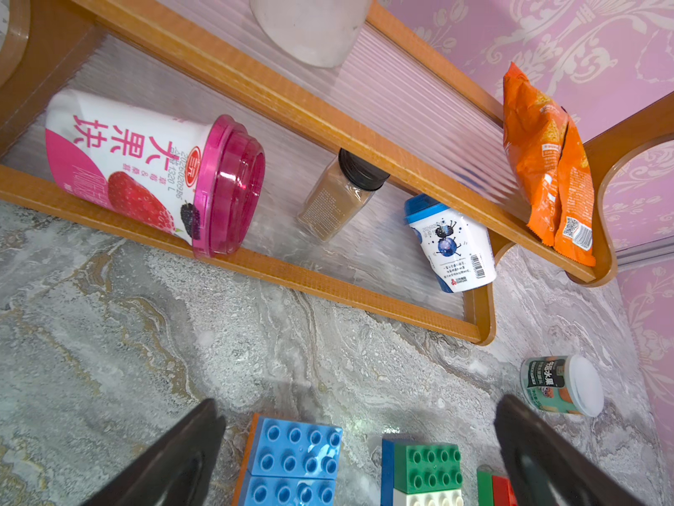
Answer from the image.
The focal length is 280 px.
Straight-line distance, the pink-lidded cup at (176,173) to the blue block at (294,450): 19 centimetres.
The estimated depth of the blue block at (294,450) from the camera is 20 centimetres.
Along its longest axis, the blue block at (294,450) measures 6 centimetres.
